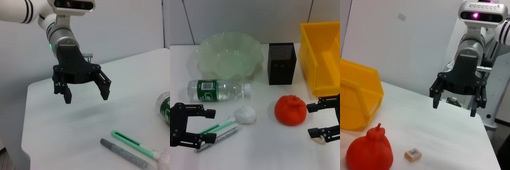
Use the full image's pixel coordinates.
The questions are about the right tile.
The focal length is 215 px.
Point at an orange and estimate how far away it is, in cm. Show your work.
Pixel: (370, 152)
Edges: (349, 146), (390, 146)
Apparent size = 390 - 349 = 41 px
True size: about 7.2 cm
Distance from the camera = focal length * true size / apparent size = 215 * 7.2 / 41 = 37.8 cm
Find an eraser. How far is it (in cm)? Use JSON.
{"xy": [413, 154], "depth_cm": 45.0}
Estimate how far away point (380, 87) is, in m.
0.570
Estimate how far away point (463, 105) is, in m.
2.320
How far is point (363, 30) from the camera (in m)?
0.845
